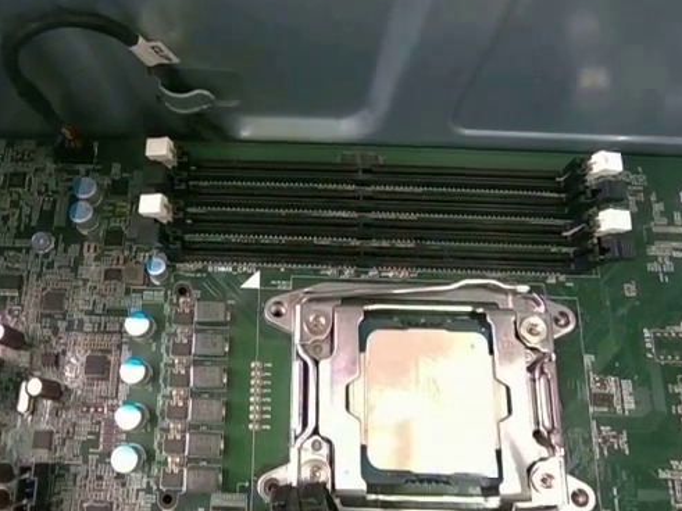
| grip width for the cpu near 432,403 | 4.4 centimetres |
